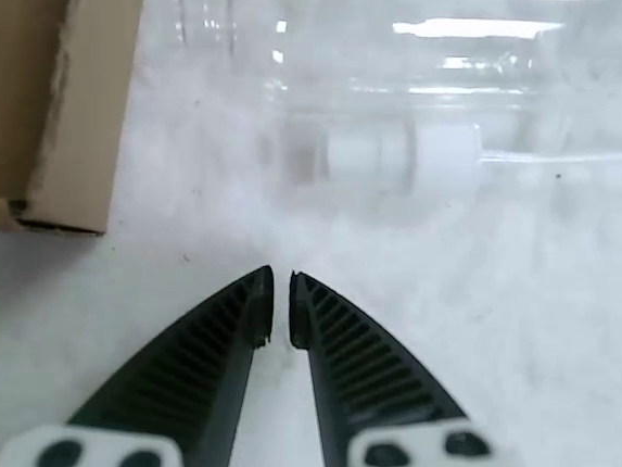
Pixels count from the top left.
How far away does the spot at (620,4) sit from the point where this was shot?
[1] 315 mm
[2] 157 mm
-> 2
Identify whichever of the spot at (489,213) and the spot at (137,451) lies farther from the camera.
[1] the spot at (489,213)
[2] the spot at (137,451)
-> 1
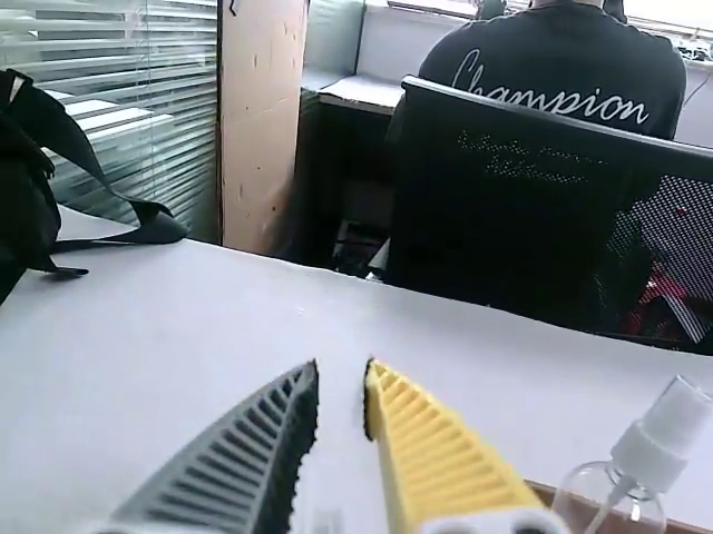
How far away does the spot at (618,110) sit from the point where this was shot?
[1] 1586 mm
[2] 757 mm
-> 2
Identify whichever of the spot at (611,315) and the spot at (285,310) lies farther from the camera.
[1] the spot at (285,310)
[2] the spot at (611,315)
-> 2
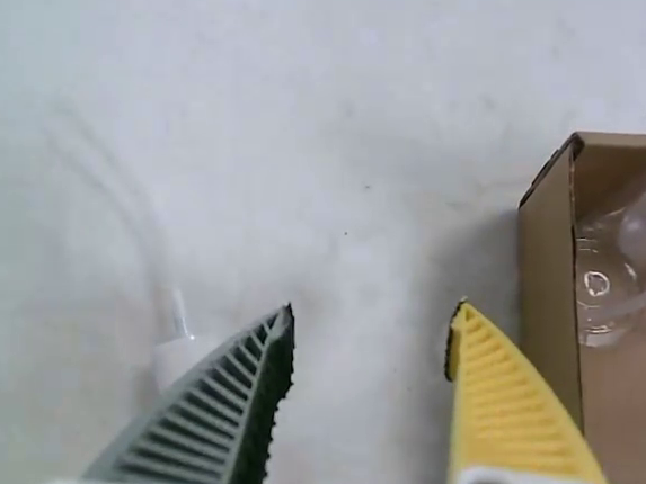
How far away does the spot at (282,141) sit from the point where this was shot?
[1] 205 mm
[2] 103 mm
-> 1
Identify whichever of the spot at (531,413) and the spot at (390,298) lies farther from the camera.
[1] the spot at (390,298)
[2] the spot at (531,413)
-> 1
